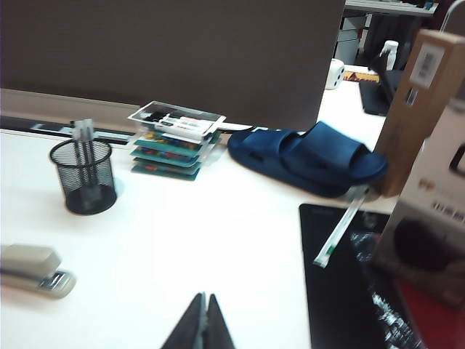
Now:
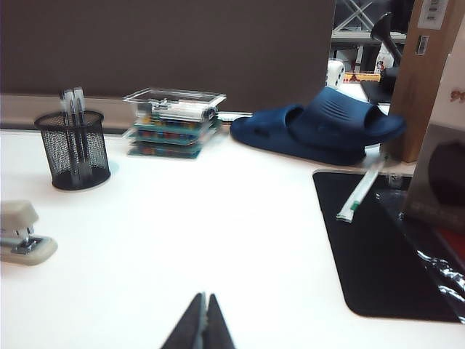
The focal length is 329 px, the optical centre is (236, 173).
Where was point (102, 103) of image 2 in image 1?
[106, 106]
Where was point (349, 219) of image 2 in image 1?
[324, 264]
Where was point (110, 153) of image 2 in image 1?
[116, 169]
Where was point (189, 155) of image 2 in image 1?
[189, 176]
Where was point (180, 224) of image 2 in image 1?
[179, 259]
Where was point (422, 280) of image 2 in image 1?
[374, 332]
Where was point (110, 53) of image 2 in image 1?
[115, 58]
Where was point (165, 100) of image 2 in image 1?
[167, 116]
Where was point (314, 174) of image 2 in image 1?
[300, 206]
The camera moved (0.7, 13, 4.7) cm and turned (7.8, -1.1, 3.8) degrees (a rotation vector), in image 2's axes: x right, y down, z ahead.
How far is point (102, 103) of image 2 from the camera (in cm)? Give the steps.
Match in image 1: (106, 106)
Lens distortion: small
With the camera's turn undone = (106, 106) rotated by (-7.8, 1.1, -3.8) degrees = (113, 160)
Parallax in y = 160 - 103 = 57 px
Pixels from centre = 160 - 173 = -13 px
Depth = (focal length · move down - pixels from centre · move ahead) / parallax = (329 · 13 - (-13) · 4.7) / 57 = (4277 - (-61.1)) / 57 = 4338.1 / 57 = 76.1 cm
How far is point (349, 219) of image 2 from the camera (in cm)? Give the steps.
Match in image 1: (324, 264)
Lens distortion: small
With the camera's turn undone = (324, 264) rotated by (-7.8, 1.1, -3.8) degrees = (343, 308)
Parallax in y = 308 - 219 = 89 px
Pixels from centre = 308 - 173 = 135 px
Depth = (focal length · move down - pixels from centre · move ahead) / parallax = (329 · 13 - 135 · 4.7) / 89 = (4277 - 634.5) / 89 = 3642.5 / 89 = 40.9 cm
